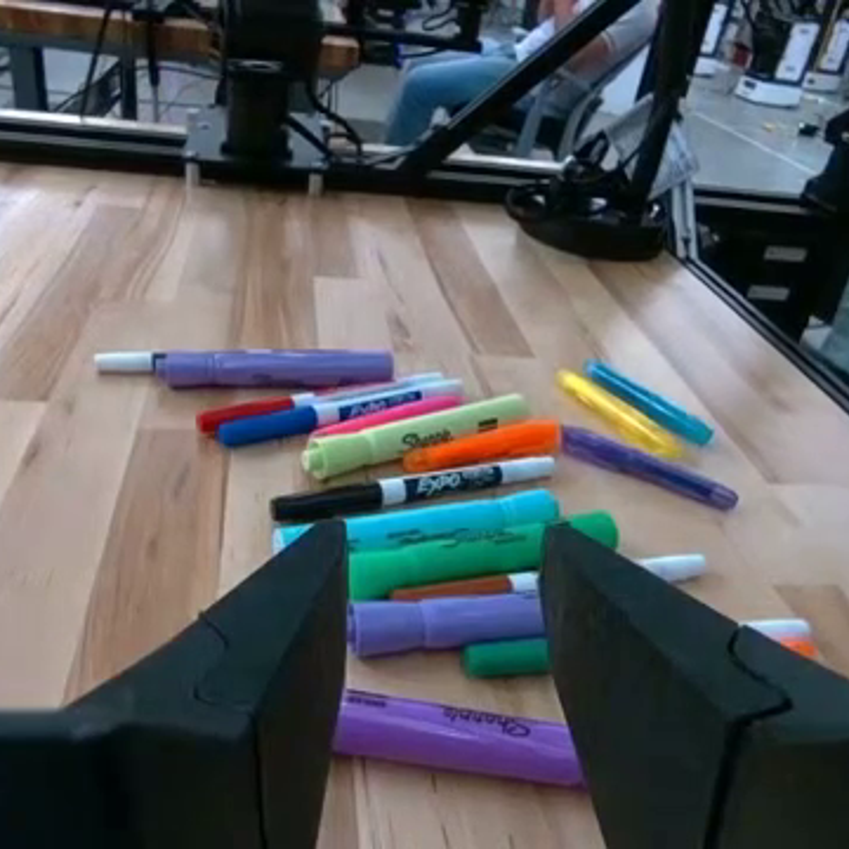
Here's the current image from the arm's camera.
Q: With only leftward moves allowed in the camera's view, which of the yellow marker at (633,425) or the yellow-green marker at (345,451) should be moved to close the gap between them?
A: the yellow marker
Q: Which direction should a lid resting on the yellow marker at (633,425) be shifted in the image to cover the purple marker at (187,369) instead, right or left?
A: left
Q: With zero at the image's left edge, would a horizontal ruler reading at the orange marker at (529,437) exceed one at the yellow-green marker at (345,451)?
A: yes
Q: Facing the camera, which way do I nudge the purple marker at (187,369) so it gets nearer the orange marker at (529,437), my left or right?
A: left
